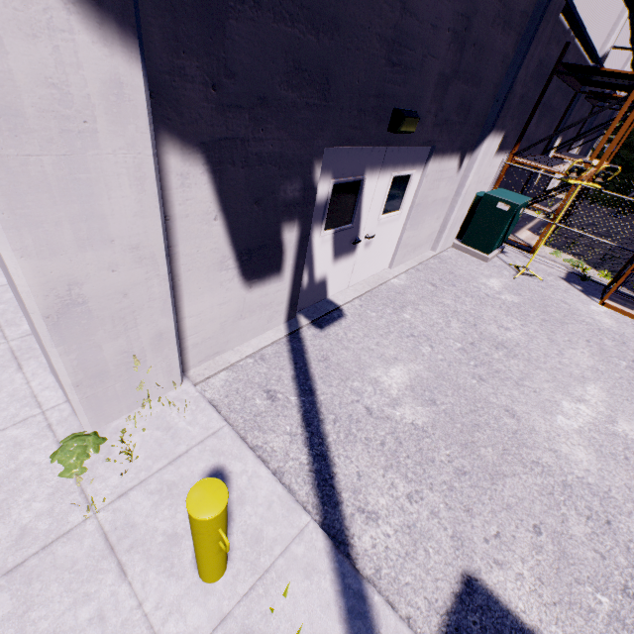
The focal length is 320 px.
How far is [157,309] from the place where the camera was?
2.85 meters

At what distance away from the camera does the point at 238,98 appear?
2611 mm

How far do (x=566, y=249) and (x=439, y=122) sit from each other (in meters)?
8.50

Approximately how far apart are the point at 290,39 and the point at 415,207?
4239 mm

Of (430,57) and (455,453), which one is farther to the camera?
(430,57)

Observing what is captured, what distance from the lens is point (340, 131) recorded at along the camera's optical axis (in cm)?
367

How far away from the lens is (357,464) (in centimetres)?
341

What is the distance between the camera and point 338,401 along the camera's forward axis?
4.02 m

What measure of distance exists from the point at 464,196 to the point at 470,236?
1.51 m

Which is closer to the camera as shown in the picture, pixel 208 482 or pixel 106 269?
pixel 208 482

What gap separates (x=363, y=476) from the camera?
331cm

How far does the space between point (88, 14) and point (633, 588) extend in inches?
233

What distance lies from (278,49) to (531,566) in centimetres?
510

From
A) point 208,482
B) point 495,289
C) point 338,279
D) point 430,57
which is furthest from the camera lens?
point 495,289

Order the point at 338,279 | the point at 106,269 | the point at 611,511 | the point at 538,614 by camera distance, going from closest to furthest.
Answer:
the point at 106,269 → the point at 538,614 → the point at 611,511 → the point at 338,279

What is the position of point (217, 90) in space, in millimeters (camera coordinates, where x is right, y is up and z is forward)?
(-774, 1759, 2463)

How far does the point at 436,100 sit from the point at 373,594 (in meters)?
6.09

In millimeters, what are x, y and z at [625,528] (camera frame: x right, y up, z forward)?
(3283, -2250, 3373)

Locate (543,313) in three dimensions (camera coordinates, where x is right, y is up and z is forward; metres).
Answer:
(4.88, 0.07, 6.84)

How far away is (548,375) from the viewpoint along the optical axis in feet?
17.0

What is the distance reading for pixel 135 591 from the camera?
2227mm

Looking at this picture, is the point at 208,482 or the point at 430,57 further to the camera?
the point at 430,57

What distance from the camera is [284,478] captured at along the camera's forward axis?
3.16 meters
